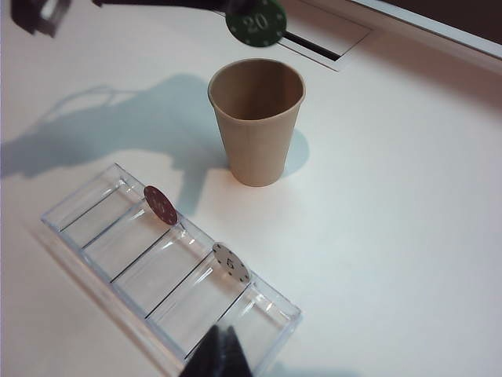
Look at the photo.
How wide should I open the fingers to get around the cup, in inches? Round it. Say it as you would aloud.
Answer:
Three inches.
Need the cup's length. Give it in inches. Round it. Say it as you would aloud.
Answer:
Four inches.
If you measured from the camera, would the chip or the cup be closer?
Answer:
The chip.
